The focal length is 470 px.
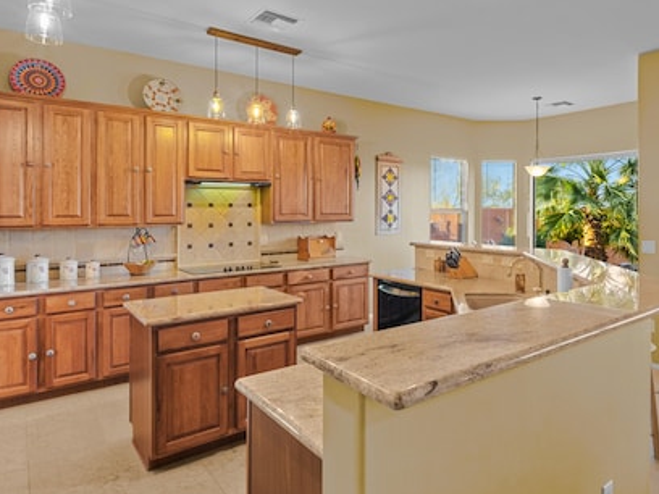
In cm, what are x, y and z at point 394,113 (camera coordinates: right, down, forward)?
(90, -181, 616)

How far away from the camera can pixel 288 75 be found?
494cm

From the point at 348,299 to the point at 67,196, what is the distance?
2.79 m

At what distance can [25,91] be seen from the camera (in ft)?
13.0

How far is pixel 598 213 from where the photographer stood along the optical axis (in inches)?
230

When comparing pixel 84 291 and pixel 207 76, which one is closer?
pixel 84 291

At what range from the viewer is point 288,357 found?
10.0 feet

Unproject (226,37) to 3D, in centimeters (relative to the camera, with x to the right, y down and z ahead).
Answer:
(-81, -170, 384)

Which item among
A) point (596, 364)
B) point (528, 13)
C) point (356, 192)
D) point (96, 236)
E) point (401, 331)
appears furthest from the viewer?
point (356, 192)

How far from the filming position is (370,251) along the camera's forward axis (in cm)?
602

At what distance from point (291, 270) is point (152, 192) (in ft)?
4.78

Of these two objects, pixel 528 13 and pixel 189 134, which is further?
pixel 189 134

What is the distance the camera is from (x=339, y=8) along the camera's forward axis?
10.7 feet

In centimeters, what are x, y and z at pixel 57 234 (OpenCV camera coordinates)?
(-226, -12, 427)

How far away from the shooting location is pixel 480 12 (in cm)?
318

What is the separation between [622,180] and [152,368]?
5.92 meters

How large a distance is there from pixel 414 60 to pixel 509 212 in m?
3.49

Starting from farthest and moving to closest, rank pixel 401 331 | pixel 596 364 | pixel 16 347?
pixel 16 347
pixel 596 364
pixel 401 331

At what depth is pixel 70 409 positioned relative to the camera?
12.1 feet

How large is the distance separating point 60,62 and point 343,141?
2707mm

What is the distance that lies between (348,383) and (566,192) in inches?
249

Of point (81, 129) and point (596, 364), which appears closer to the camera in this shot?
point (596, 364)

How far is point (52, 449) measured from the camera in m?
3.11
